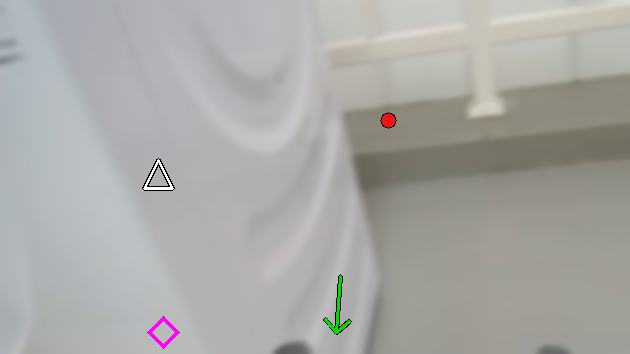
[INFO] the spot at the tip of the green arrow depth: 45 centimeters
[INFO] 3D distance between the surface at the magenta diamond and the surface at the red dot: 61 centimeters
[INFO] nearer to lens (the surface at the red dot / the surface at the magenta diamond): The surface at the magenta diamond
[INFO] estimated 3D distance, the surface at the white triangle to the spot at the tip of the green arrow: 25 centimeters
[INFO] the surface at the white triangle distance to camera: 26 centimeters
